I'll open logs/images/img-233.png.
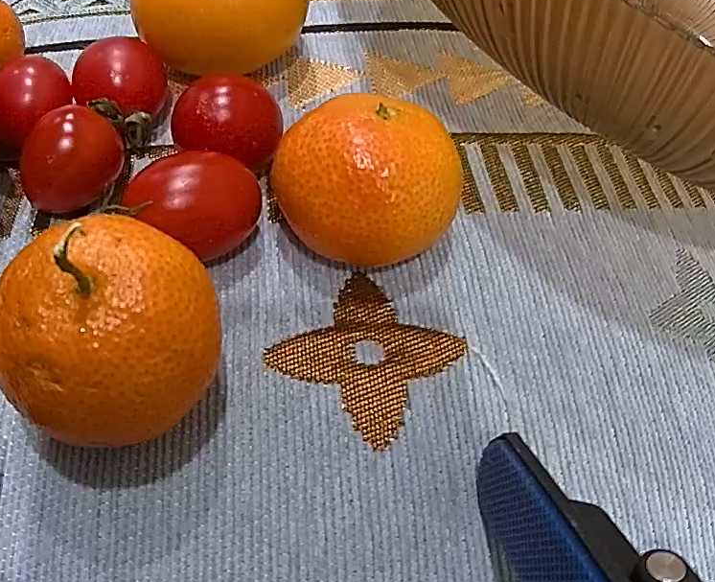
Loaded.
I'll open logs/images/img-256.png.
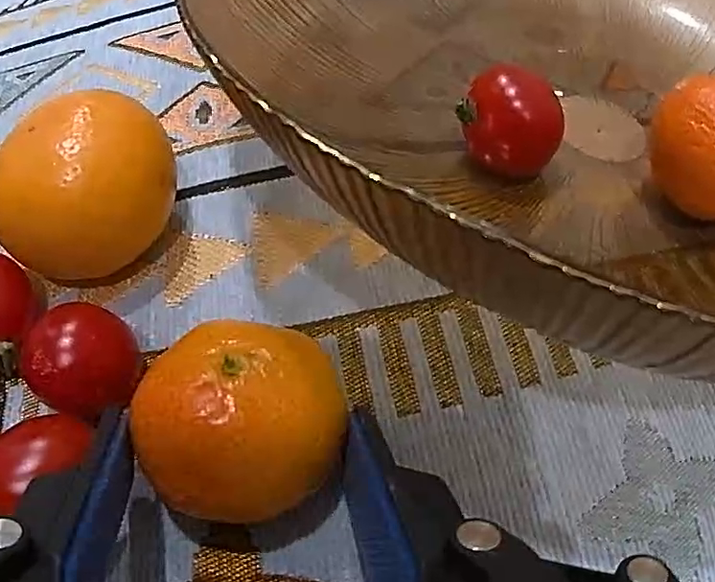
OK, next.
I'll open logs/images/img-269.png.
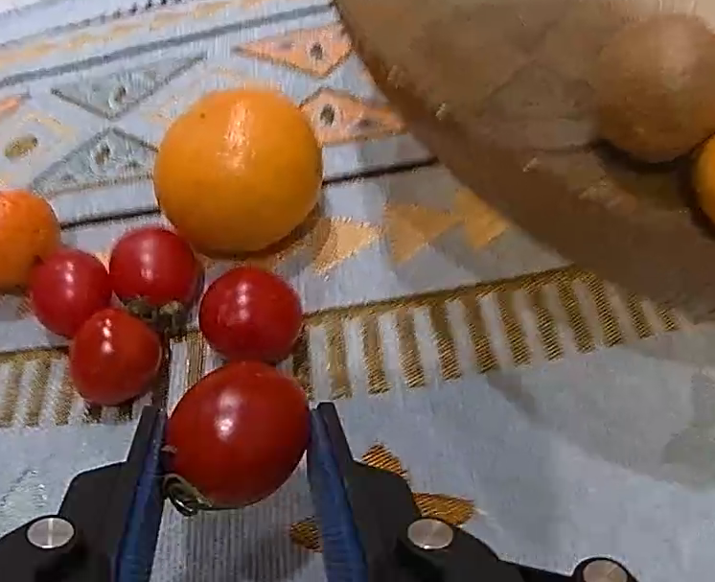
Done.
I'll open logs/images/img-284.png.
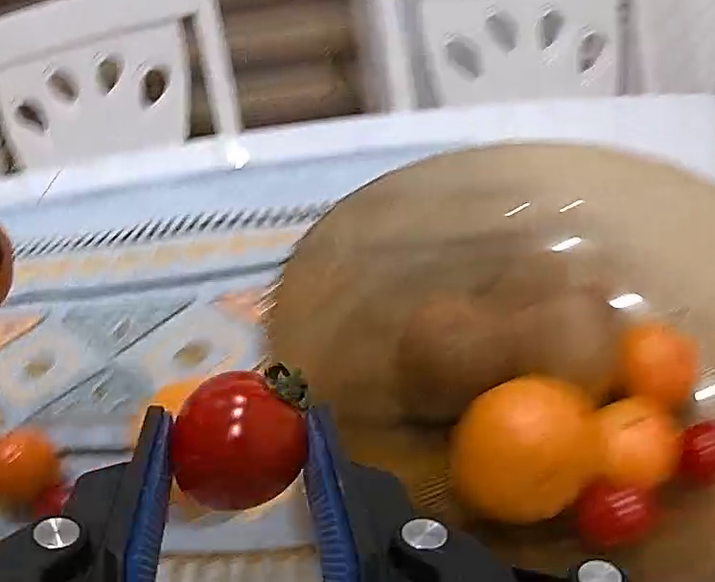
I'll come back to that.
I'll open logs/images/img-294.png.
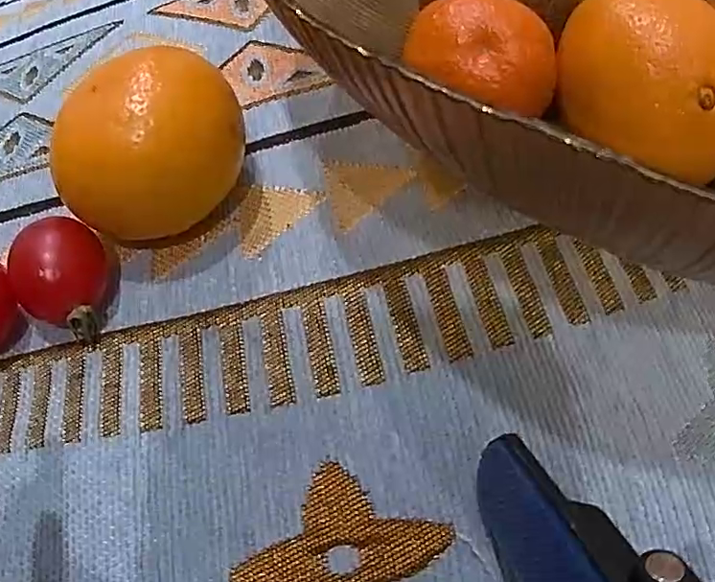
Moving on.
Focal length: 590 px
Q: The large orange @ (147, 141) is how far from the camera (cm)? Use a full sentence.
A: The camera is separated from the large orange @ (147, 141) by 13.5 cm.
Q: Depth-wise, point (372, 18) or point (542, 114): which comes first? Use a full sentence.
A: Point (372, 18) and point (542, 114) differ in depth, and the closer of them is point (542, 114).
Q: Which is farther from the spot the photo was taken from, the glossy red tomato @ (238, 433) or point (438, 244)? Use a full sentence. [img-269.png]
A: As for the glossy red tomato @ (238, 433) and point (438, 244), the farther away is point (438, 244).
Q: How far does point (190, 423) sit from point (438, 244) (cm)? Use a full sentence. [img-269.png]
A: Taking depth into account, point (438, 244) and point (190, 423) are 11.4 cm apart.
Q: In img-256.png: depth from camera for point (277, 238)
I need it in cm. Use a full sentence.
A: Point (277, 238) is at a depth of 17.2 cm.
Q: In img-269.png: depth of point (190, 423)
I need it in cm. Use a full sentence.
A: Point (190, 423) lies at roughly 10.9 cm from the camera.
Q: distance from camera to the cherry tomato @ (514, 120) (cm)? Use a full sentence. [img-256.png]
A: The cherry tomato @ (514, 120) sits 16.6 cm from the camera.
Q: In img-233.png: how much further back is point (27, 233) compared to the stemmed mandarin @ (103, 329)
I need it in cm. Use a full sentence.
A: The camera's distance to point (27, 233) is greater than its distance to the stemmed mandarin @ (103, 329) by 4.9 cm.
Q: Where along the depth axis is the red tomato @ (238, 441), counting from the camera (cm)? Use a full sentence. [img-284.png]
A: The red tomato @ (238, 441) is at a depth of 10.5 cm.
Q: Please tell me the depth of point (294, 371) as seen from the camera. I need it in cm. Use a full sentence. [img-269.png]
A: Point (294, 371) has a depth from the camera of 17.1 cm.
